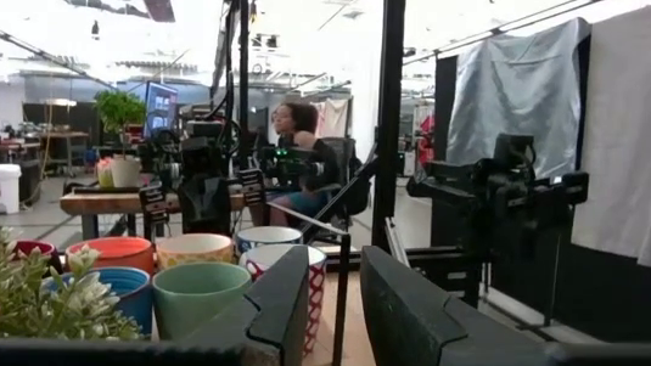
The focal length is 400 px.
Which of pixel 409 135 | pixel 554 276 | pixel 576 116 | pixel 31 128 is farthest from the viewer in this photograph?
pixel 31 128

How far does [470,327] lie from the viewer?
0.208 feet

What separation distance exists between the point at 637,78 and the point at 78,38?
5.558 metres

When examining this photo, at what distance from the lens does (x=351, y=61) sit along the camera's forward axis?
4.976 meters

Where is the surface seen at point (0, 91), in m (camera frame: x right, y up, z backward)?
(-4.319, 1.217, -4.986)

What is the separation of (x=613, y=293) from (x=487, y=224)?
1.873 meters

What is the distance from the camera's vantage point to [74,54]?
4.841 m

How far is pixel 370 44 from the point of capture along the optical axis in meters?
4.634

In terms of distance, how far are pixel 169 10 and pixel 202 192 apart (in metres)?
5.006

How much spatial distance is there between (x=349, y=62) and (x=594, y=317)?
372.7 cm

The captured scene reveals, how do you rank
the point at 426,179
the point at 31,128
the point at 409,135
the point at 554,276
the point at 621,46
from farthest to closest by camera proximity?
the point at 31,128, the point at 409,135, the point at 554,276, the point at 621,46, the point at 426,179

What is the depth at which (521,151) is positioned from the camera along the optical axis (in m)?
0.833

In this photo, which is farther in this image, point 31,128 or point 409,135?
point 31,128

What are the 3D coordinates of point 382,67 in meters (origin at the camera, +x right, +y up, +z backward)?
(0.107, 0.218, -0.759)

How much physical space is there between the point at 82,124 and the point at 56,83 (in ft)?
2.113

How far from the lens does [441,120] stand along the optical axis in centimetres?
314.0

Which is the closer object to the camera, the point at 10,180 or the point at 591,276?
the point at 591,276

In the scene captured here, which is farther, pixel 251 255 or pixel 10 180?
pixel 10 180

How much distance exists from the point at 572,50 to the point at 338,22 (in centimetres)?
302.8

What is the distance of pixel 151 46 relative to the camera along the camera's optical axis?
195.80 inches

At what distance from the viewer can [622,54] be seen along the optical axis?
6.874 feet

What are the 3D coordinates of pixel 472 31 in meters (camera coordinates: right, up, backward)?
(1.415, 1.467, -3.921)

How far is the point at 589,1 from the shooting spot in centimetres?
270.0
